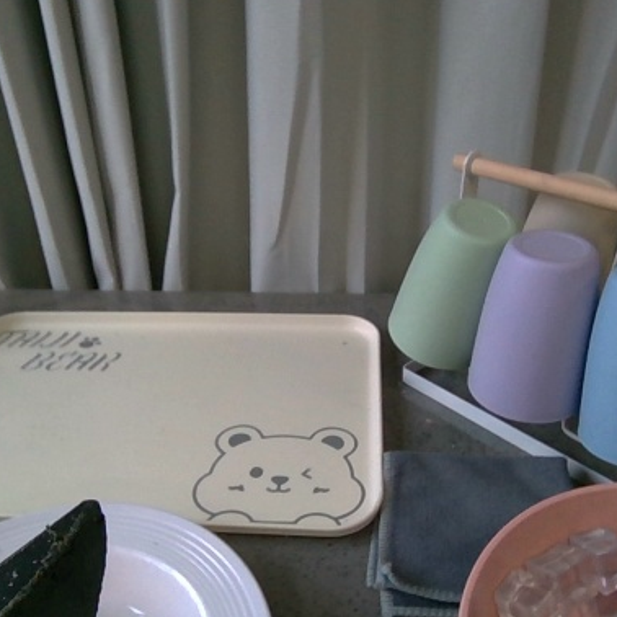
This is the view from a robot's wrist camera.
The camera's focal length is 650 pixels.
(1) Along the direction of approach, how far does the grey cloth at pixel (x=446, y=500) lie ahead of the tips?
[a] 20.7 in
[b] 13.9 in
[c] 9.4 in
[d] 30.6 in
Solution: c
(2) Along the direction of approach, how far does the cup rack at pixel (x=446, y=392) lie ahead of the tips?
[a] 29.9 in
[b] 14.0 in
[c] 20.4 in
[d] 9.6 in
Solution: b
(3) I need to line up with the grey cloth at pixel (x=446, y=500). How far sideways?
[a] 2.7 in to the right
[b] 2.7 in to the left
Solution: a
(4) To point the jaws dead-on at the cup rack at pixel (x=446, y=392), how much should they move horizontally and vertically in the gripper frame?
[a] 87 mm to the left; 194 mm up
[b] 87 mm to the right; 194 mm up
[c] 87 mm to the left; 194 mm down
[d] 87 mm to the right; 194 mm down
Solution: d
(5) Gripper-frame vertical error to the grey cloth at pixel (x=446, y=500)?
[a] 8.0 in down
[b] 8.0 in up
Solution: a
